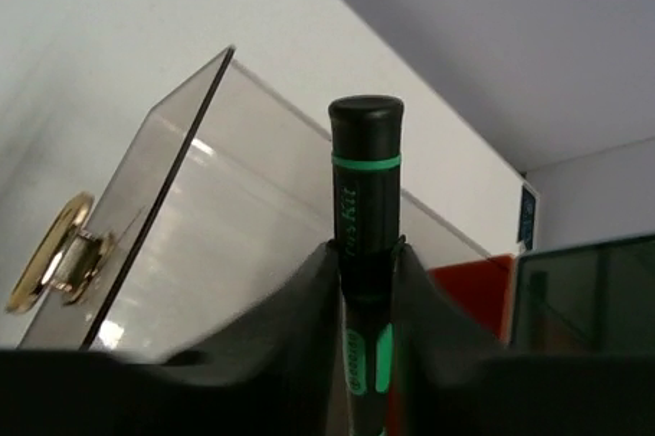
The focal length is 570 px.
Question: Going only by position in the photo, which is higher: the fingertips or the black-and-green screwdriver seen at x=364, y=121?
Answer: the black-and-green screwdriver seen at x=364, y=121

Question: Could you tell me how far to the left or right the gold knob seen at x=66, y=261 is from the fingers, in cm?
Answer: 8.7 cm left

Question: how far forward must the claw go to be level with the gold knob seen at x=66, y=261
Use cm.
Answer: 0.5 cm

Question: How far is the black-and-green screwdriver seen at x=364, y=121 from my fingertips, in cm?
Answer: 4.7 cm

